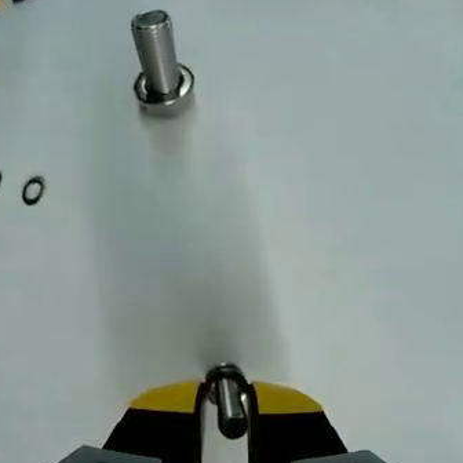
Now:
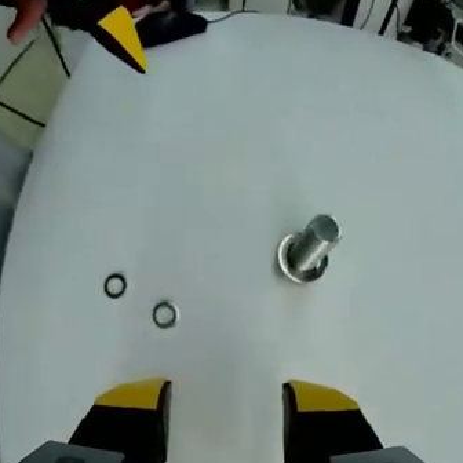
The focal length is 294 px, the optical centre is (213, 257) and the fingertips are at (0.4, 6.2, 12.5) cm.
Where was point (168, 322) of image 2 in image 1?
[36, 196]
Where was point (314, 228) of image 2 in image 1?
[137, 21]
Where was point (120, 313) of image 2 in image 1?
out of view
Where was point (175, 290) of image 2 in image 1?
[45, 166]
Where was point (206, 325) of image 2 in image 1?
[73, 190]
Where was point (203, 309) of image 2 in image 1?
[71, 175]
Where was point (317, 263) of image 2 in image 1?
[176, 85]
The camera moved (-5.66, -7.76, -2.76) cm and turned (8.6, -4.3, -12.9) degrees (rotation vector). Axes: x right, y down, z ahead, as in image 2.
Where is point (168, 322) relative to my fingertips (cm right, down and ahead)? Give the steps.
In image 1: (36, 196)
Lens distortion: too large to triangulate
Depth: about 19.5 cm
Right of the camera = (x - centre x) * depth / focal length = (168 - 213) * 19.5 / 294 = -3.0 cm
Down from the camera = (y - centre y) * depth / focal length = (322 - 257) * 19.5 / 294 = 4.3 cm
From the fingertips = (right, down, depth) - fingertips = (-3.0, 4.3, 19.5) - (0.4, 6.2, 12.5) = (-3.4, -1.9, 7.0) cm
Would the fingertips close on that exact spot? no
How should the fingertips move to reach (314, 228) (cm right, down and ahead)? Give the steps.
In image 1: (137, 21)
Lens distortion: too large to triangulate
Depth: about 14.5 cm
Right of the camera: about 5.2 cm
Down from the camera: about -1.5 cm
From the fingertips = (right, down, depth) - fingertips = (5.2, -1.5, 14.5) - (0.4, 6.2, 12.5) = (4.8, -7.7, 2.0) cm
Would the fingertips close on that exact spot? no
